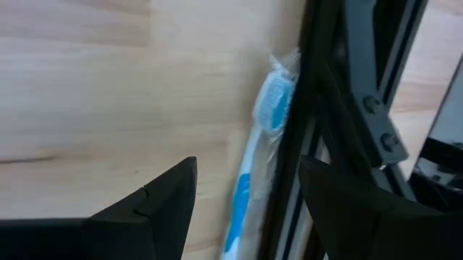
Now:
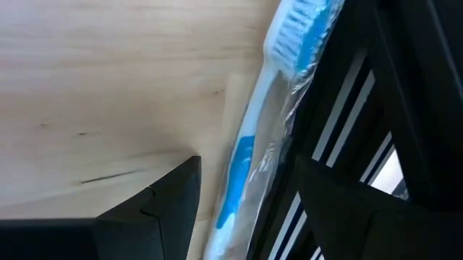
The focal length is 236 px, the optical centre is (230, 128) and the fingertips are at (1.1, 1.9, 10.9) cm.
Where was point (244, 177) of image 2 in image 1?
[245, 205]
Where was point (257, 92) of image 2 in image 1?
[250, 143]
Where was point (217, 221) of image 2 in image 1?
[225, 244]
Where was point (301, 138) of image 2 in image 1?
[284, 171]
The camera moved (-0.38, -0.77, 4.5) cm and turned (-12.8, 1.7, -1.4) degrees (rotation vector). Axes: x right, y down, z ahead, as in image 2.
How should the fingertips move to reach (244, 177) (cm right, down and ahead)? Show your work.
In image 1: (245, 205)
Lens distortion: small
With the camera's turn undone = (245, 205) rotated by (12.8, -1.7, 1.4) degrees = (236, 150)
Disparity in y = 150 - 177 = -27 px
Pixels from centre = 150 - 128 = 22 px
Depth = (focal length * move down - pixels from centre * move ahead) / disparity = (236 * (-0.77) - 22 * 4.5) / (-27) = (-181.72 - 99) / (-27) = -280.72 / (-27) = 10.4 cm
Right of the camera = (x - centre x) * depth / focal length = (244 - 230) * 10.4 / 236 = 0.6 cm
Down from the camera = (y - centre y) * depth / focal length = (177 - 128) * 10.4 / 236 = 2.2 cm
Offset = (right, down, depth) - fingertips = (0.6, 2.2, 10.4) - (1.1, 1.9, 10.9) = (-0.5, 0.3, -0.5) cm
Would closing now pinch that exact spot? yes
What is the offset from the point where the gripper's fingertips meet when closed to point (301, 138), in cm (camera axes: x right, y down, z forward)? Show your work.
In image 1: (284, 171)
Lens distortion: small
With the camera's turn undone = (284, 171) rotated by (12.8, -1.7, 1.4) degrees = (275, 119)
Disparity in x = 275 - 301 = -26 px
Pixels from centre = 275 - 230 = 45 px
Depth = (focal length * move right - pixels from centre * move ahead) / disparity = (236 * (-0.38) - 45 * 4.5) / (-26) = (-89.68 - 202.5) / (-26) = -292.18 / (-26) = 11.2 cm
Right of the camera = (x - centre x) * depth / focal length = (301 - 230) * 11.2 / 236 = 3.4 cm
Down from the camera = (y - centre y) * depth / focal length = (138 - 128) * 11.2 / 236 = 0.5 cm
Offset = (right, down, depth) - fingertips = (3.4, 0.5, 11.2) - (1.1, 1.9, 10.9) = (2.3, -1.4, 0.3) cm
Would closing now pinch that exact spot? maybe
